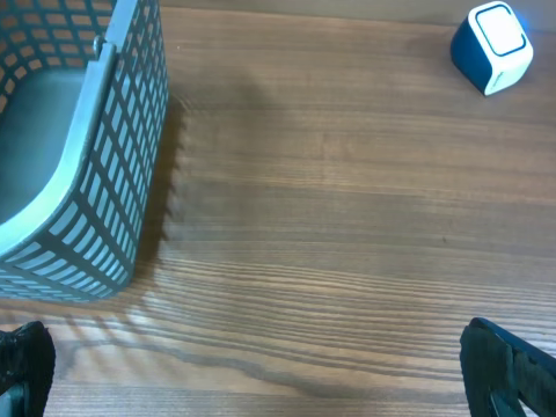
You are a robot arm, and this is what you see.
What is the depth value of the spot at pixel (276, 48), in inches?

26.3 in

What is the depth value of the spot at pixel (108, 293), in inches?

16.5 in

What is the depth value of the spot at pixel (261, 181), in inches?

21.4 in

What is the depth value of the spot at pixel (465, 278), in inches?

19.5 in

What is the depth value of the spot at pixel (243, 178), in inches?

21.4 in

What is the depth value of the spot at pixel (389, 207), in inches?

21.1 in

